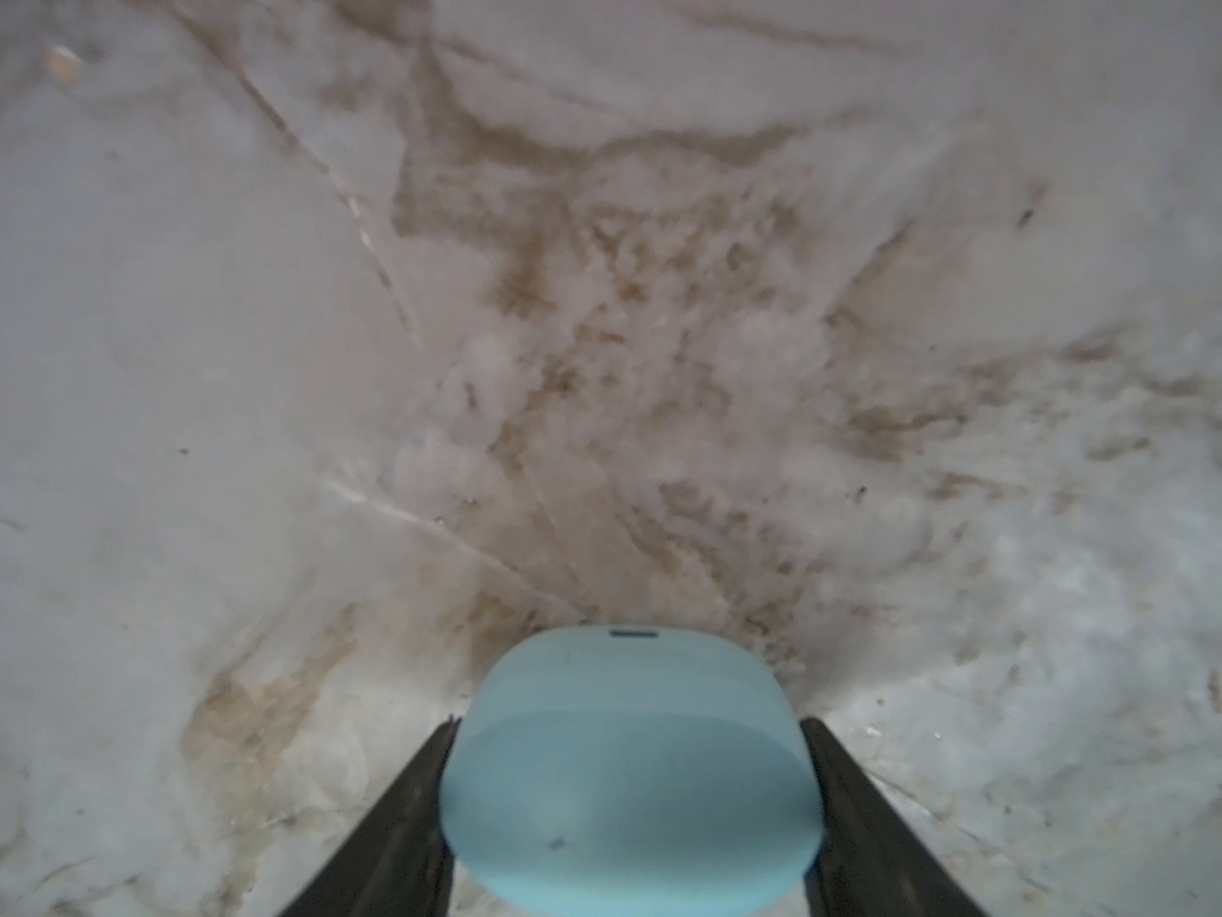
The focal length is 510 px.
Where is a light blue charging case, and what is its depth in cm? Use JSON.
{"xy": [628, 798], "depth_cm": 7.5}
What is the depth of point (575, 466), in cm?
8.9
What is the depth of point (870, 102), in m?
0.07
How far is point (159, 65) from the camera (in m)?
0.07
